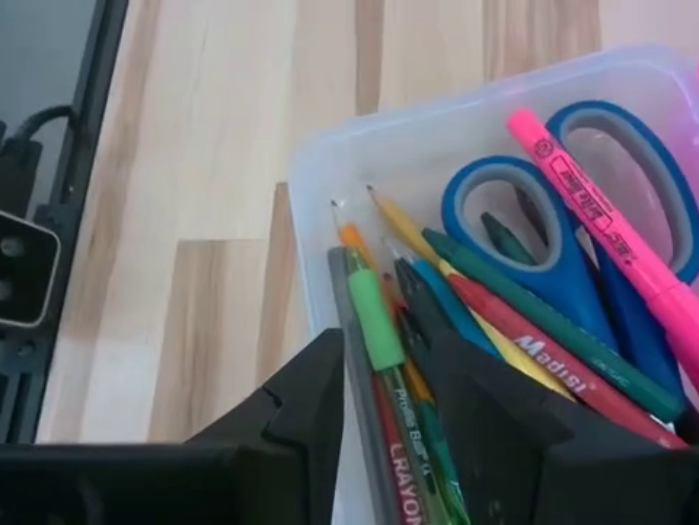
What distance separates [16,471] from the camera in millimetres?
35

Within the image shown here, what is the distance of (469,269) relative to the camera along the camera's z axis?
152 millimetres

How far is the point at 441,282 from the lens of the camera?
0.513 ft

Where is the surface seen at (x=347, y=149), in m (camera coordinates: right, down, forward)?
(-0.001, -0.048, 0.202)

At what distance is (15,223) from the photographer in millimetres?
188

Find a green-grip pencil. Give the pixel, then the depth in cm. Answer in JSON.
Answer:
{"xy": [369, 327], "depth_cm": 15.6}

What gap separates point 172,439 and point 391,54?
18.7 cm

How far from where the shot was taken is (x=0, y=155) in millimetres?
196

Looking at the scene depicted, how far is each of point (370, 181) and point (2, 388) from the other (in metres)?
0.19

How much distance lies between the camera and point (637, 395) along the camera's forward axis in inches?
5.06

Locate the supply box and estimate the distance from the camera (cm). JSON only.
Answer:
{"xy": [313, 219], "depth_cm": 19.7}

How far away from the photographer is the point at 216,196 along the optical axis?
0.690 ft

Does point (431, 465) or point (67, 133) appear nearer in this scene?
point (431, 465)

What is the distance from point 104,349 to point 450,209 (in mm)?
156

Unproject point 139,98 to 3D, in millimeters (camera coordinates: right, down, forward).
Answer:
(-106, -82, 236)

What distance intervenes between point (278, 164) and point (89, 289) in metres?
0.10

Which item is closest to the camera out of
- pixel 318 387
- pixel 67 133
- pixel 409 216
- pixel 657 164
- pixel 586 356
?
pixel 318 387

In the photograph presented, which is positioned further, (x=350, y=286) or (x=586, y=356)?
(x=350, y=286)

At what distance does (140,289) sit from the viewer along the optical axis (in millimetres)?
206
